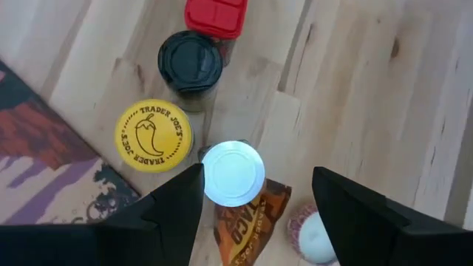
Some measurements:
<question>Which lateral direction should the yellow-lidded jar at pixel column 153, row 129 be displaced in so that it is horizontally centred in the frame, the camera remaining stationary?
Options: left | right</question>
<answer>right</answer>
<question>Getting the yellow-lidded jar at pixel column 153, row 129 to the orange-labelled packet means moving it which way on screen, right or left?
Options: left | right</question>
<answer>right</answer>
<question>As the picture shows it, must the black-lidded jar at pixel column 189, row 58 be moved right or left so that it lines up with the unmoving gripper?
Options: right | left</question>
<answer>right</answer>
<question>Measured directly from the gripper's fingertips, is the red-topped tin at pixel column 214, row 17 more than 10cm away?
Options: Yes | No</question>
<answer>Yes</answer>
